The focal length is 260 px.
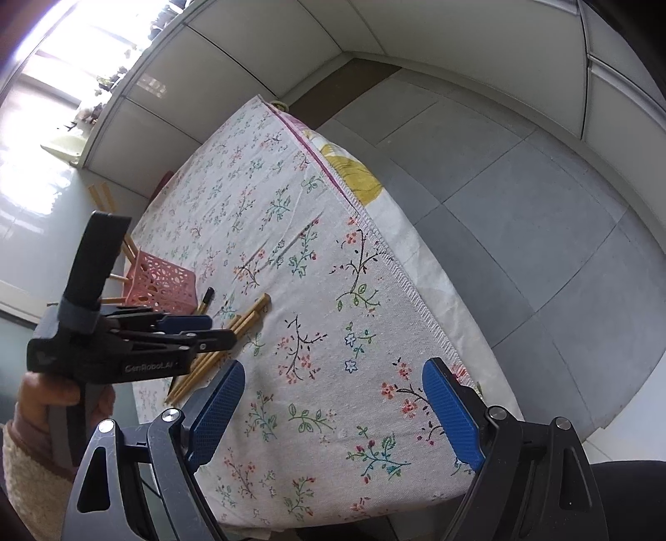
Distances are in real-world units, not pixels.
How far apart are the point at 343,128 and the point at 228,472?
92.0cm

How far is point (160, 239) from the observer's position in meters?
0.51

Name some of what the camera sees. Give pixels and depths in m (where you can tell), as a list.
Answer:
- fuzzy sleeve (24, 452)
- handles (250, 311): 0.235 m
- basket (162, 283): 0.282 m

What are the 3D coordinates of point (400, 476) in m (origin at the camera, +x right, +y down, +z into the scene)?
(0.040, 0.114, 0.125)

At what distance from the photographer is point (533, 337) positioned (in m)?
0.34

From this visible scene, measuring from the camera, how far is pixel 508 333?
36.7 cm

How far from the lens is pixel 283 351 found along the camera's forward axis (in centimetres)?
20.6

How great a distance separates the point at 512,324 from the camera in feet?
1.20

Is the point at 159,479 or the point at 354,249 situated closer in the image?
the point at 159,479

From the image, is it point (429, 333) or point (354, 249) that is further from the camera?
point (354, 249)

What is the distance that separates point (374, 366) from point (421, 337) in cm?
3.6

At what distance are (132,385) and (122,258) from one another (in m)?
0.54

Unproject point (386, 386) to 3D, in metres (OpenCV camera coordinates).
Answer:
(0.032, 0.058, 0.150)

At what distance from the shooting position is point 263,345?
22.0 cm

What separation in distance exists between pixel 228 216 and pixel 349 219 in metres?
0.21

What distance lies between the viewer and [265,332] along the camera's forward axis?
0.22m

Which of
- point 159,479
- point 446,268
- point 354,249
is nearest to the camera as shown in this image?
point 159,479

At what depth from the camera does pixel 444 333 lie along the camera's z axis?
0.14 metres
